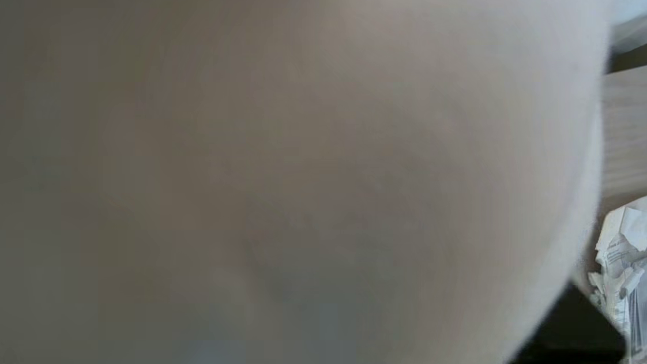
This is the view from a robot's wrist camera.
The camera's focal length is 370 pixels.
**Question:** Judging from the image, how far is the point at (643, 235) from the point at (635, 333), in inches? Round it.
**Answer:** 4 in.

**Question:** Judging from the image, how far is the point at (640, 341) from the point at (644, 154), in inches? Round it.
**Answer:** 8 in.

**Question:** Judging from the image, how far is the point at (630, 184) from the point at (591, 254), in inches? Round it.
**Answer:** 4 in.

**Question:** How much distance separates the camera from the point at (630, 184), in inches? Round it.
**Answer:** 16 in.

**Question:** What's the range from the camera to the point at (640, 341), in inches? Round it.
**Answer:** 15 in.

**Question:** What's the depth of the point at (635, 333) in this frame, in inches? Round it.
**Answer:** 15 in.

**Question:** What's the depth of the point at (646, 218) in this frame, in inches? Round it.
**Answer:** 16 in.

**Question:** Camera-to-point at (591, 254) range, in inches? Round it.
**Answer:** 15 in.

